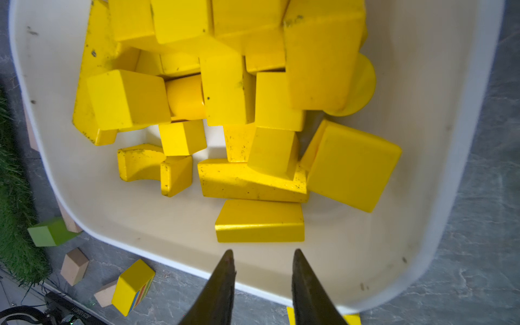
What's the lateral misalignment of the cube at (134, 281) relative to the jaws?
Left by 6.1 inches
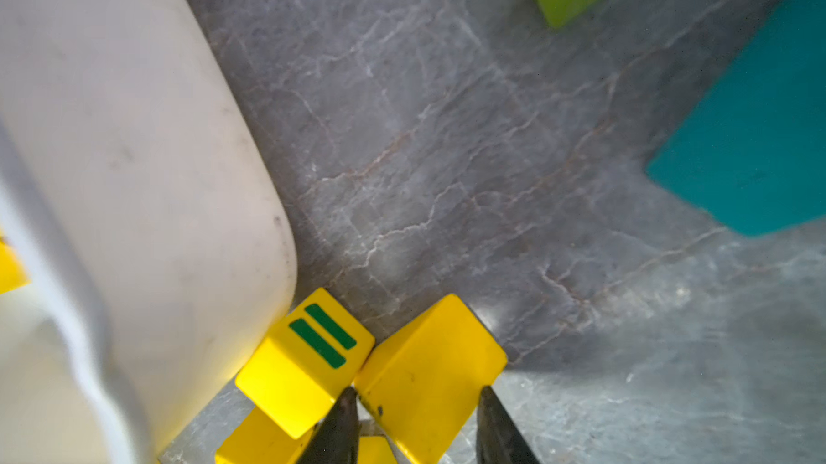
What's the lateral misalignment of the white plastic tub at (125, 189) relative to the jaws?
Left by 2.2 inches
